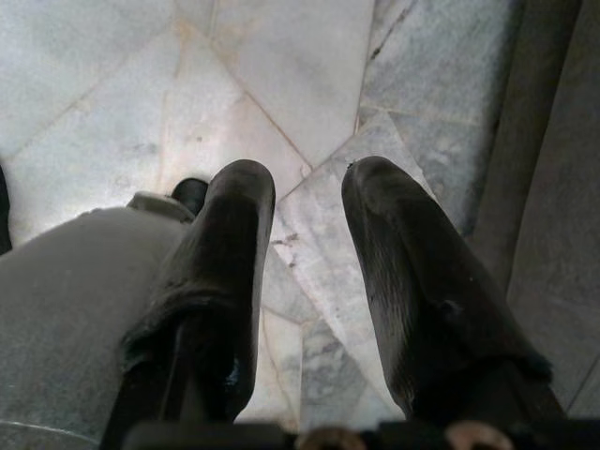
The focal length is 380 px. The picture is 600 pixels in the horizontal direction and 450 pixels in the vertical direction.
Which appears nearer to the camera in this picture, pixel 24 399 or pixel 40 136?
pixel 24 399

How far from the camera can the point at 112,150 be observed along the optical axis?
584mm

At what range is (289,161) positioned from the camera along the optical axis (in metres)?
0.63

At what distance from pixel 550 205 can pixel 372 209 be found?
457 millimetres

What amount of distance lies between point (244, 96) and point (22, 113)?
0.33m

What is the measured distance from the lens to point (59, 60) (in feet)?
1.85

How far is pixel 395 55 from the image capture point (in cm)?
62.4

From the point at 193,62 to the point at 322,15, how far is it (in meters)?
0.22

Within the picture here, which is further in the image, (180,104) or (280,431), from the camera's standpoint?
(180,104)

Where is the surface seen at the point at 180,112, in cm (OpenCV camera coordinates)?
(-18.5, -16.7, 58.9)

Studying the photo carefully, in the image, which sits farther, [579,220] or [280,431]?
[579,220]

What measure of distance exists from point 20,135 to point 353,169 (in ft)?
2.14

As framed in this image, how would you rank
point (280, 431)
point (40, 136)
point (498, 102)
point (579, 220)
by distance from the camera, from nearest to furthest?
point (280, 431)
point (579, 220)
point (40, 136)
point (498, 102)

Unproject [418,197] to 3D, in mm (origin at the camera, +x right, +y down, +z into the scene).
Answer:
(23, -4, 72)

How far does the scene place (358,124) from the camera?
0.63m

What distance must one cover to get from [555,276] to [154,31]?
0.63 metres

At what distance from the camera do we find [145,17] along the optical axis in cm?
57.2

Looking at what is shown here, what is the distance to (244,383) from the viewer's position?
7.3 cm

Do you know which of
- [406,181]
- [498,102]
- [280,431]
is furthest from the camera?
[498,102]

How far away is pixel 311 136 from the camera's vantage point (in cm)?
62.4

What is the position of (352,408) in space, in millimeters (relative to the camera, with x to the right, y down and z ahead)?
(103, 368, 737)

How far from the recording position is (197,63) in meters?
0.58

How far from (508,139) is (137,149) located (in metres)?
0.57
